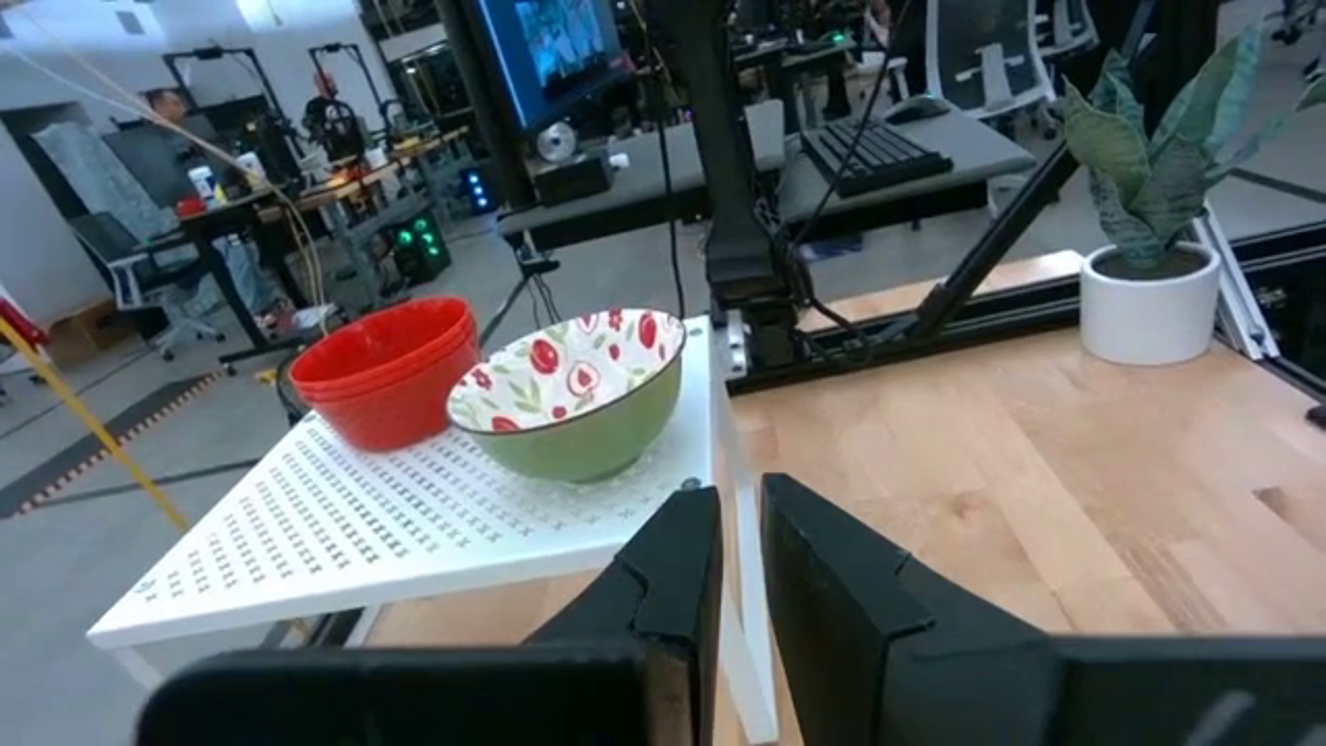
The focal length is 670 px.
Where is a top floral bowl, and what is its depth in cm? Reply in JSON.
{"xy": [595, 361], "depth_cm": 39.0}
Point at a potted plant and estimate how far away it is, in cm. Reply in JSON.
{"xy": [1152, 272], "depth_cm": 55.6}
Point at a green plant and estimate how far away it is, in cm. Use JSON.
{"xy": [1157, 175], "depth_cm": 49.5}
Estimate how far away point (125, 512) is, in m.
2.788
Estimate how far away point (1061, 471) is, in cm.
47.4
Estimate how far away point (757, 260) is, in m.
0.619
